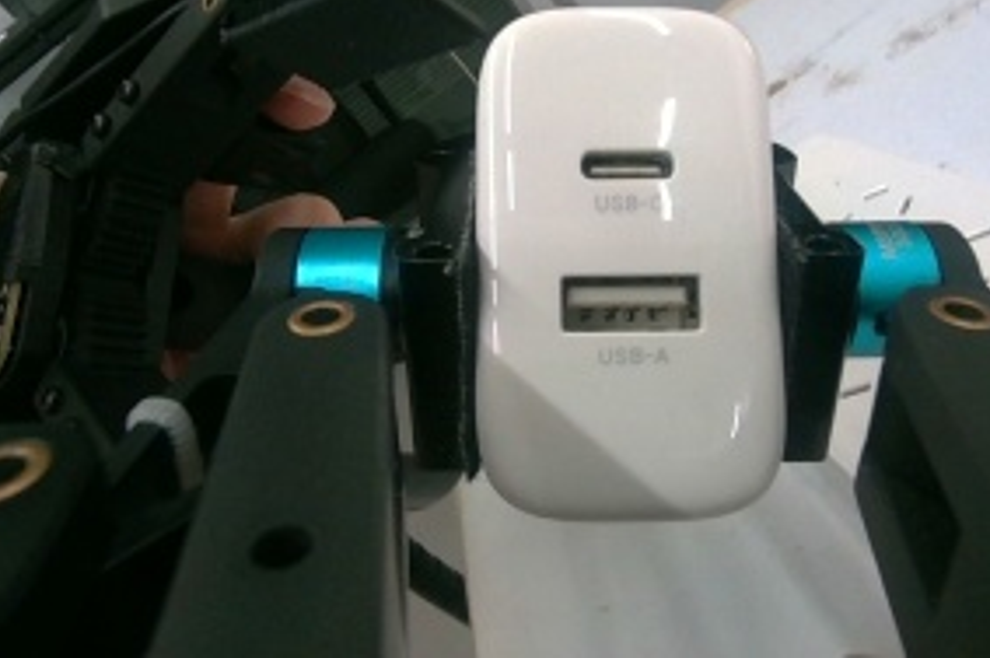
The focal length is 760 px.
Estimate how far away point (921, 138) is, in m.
0.30
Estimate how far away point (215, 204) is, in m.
0.17
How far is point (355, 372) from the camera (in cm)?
6.8
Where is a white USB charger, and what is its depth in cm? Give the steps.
Position in the image: (631, 292)
Opposite edges: (629, 12), (629, 516)
Size in the image = 516 - 12 = 504 px
Actual size ≈ 6.1 cm
Depth = focal length * actual size / size in the image = 760 * 6.1 / 504 = 9.2 cm
